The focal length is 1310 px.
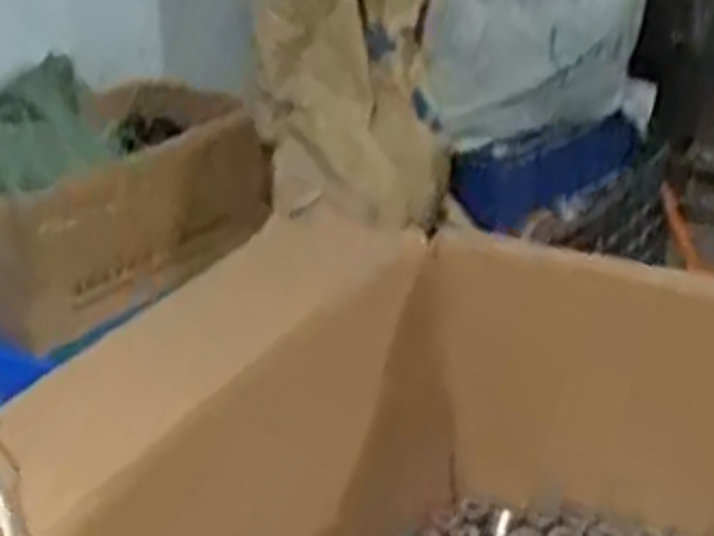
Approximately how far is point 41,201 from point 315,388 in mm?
356

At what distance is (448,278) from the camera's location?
1027mm

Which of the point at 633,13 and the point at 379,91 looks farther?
the point at 633,13

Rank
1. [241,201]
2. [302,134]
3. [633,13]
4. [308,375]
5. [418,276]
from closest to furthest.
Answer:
[418,276], [308,375], [241,201], [302,134], [633,13]

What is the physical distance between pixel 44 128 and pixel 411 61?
1.995 ft

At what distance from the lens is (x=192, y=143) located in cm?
145.0

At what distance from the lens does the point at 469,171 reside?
2074 mm

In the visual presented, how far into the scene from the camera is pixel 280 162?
71.18 inches

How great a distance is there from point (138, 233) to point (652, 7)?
1.301 m

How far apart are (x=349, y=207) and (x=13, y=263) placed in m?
0.585

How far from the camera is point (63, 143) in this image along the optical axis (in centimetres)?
146.3

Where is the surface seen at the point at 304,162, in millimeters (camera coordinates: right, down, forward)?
(-72, -144, 1791)

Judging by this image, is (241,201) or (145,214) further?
(241,201)

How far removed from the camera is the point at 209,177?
4.862ft

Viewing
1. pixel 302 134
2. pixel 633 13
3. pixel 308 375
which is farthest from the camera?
pixel 633 13

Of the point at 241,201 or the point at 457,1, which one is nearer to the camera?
the point at 241,201

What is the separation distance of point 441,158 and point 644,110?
66.2 centimetres

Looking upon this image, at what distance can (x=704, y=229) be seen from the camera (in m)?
2.505

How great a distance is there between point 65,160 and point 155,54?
456 millimetres

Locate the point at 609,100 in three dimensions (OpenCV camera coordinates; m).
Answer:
(0.405, -0.269, 2.109)

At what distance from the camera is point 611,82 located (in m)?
2.107

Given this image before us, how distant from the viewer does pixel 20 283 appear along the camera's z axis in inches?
53.58

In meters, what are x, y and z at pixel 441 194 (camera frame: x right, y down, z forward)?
(0.118, -0.102, 1.828)
